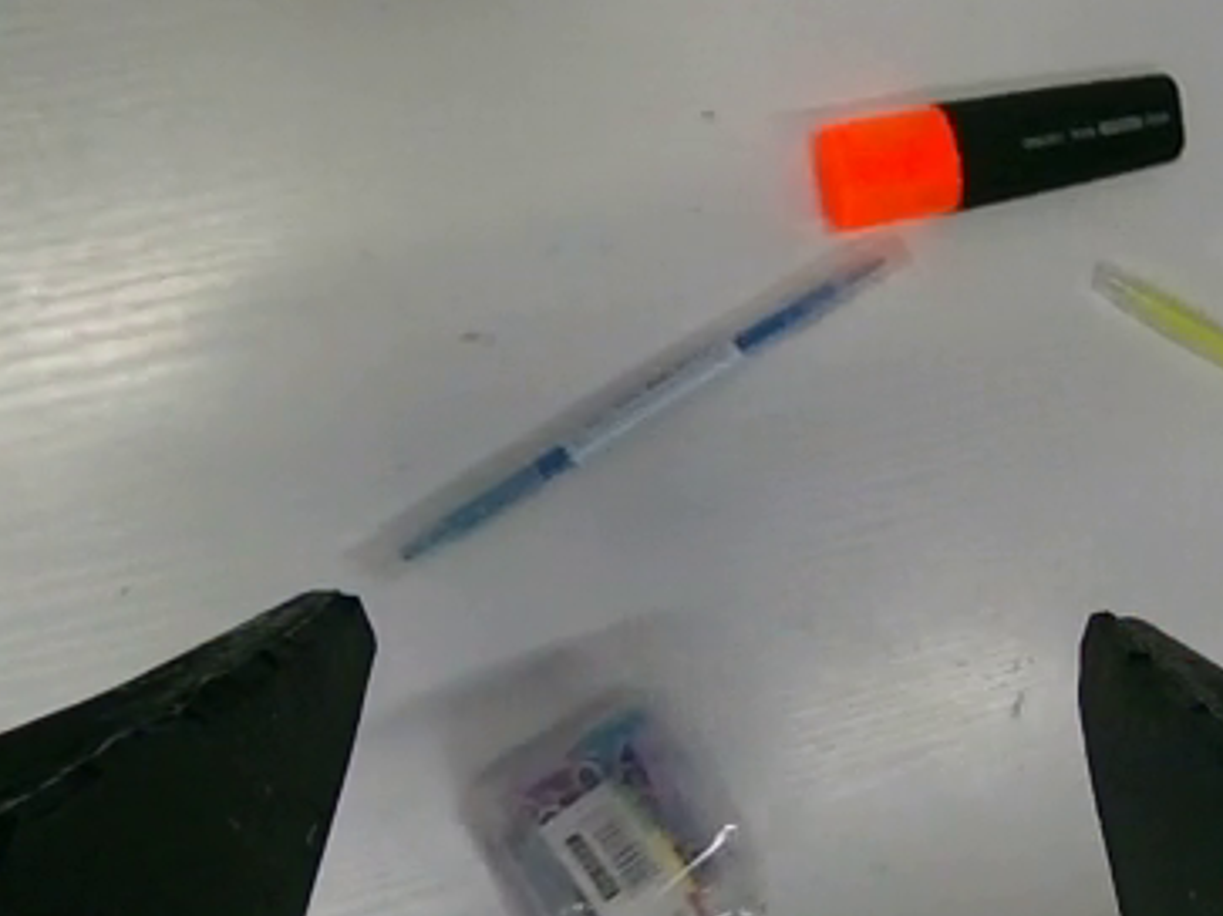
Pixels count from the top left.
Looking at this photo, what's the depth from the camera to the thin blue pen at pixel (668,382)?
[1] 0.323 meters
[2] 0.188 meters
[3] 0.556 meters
[1]
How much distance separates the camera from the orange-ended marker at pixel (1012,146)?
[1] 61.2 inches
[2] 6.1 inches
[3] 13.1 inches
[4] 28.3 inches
[3]
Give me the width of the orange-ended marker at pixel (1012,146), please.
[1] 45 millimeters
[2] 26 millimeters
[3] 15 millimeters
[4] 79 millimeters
[2]
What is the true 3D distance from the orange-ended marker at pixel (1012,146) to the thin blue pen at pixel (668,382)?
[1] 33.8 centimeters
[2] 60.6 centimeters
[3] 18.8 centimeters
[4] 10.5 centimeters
[4]
